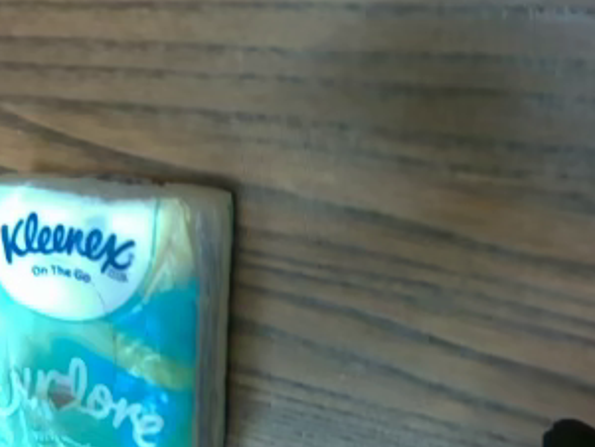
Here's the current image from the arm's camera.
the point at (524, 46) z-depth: 124 millimetres
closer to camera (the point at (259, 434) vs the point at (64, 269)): the point at (64, 269)
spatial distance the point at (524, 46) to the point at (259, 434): 100 millimetres
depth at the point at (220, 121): 137 millimetres
